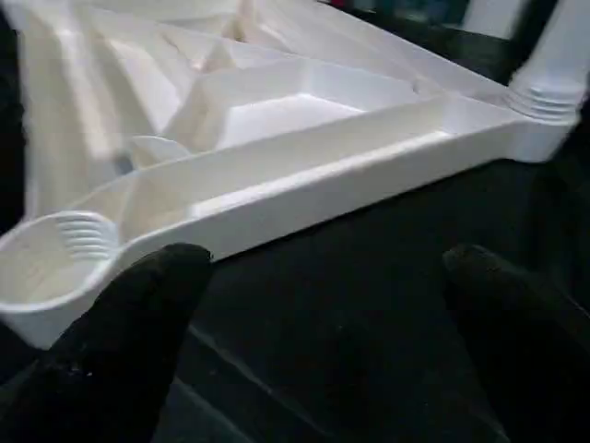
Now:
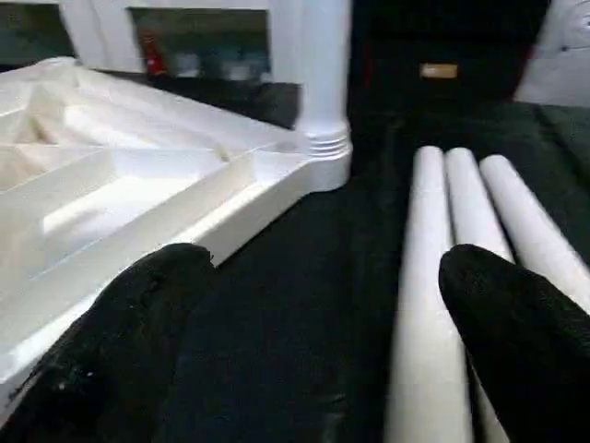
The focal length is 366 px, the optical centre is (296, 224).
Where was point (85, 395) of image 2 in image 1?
on the gripper
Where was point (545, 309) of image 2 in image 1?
on the gripper
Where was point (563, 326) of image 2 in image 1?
on the gripper
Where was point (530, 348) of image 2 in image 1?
on the gripper
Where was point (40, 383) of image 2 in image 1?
on the gripper
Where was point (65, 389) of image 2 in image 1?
on the gripper
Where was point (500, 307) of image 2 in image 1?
on the gripper
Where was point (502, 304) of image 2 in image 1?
on the gripper
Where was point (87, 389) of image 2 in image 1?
on the gripper
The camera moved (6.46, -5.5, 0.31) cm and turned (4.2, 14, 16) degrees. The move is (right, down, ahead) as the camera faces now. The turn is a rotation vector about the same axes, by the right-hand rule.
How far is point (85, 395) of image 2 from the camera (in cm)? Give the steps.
Match in image 1: it moves with the camera, so can't triangulate
Depth by eye ~ 5.5 cm
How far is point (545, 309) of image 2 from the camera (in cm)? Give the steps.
Match in image 1: it moves with the camera, so can't triangulate
Depth by eye ~ 6.6 cm
